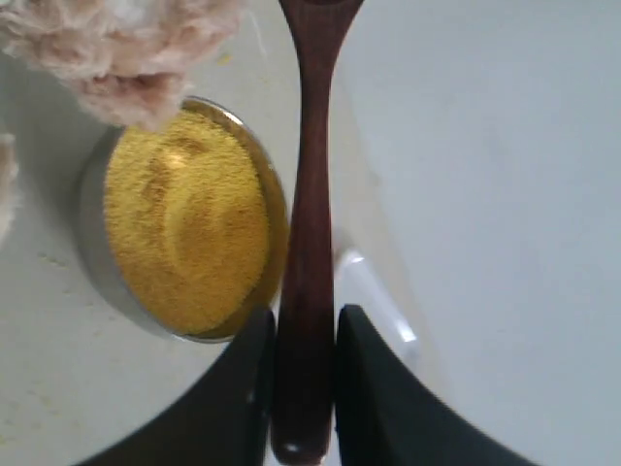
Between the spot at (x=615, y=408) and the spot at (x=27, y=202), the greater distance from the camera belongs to the spot at (x=615, y=408).
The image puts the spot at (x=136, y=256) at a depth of 252mm.
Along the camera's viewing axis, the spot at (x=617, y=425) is 541mm out.
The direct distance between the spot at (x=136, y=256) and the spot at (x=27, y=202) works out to 65mm.
